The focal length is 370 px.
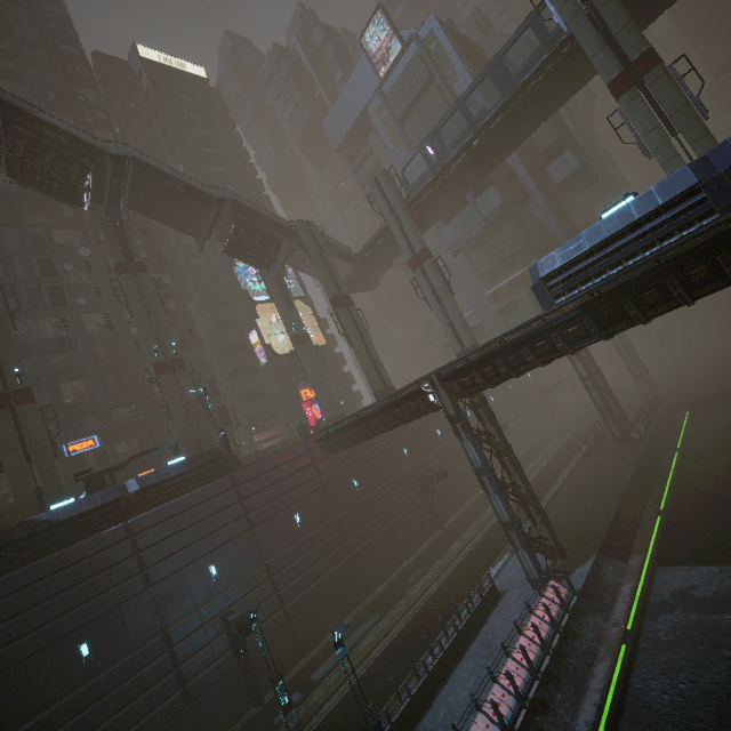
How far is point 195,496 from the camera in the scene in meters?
22.2

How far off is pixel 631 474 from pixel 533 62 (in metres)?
28.8

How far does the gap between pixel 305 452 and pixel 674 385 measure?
1695 inches

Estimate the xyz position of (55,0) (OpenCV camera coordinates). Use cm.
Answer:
(-3601, -4237, 4244)

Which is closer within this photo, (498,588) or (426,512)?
(498,588)

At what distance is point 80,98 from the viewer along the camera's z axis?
1545 inches

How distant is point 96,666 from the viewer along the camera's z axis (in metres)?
17.2

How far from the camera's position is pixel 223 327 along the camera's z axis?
43.2 meters

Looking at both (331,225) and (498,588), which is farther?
(331,225)

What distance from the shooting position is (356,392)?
167ft

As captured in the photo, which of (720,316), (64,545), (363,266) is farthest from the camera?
(720,316)

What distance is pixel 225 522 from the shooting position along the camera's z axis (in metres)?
22.6

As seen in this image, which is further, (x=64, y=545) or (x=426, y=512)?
(x=426, y=512)

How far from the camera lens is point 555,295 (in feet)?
46.8

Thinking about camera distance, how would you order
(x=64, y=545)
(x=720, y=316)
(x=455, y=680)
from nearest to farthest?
(x=455, y=680), (x=64, y=545), (x=720, y=316)

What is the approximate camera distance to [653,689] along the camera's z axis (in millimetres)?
12461

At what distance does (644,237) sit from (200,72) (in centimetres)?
6475

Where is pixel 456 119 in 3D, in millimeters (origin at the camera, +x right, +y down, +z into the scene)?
(10116, -27422, 40719)

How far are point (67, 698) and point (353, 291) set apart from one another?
1468 inches

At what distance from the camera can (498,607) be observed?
18547 millimetres

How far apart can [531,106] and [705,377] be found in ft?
115

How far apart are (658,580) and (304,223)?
34019 mm

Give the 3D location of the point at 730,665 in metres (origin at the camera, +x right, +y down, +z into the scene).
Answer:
(12.07, 9.91, 12.09)
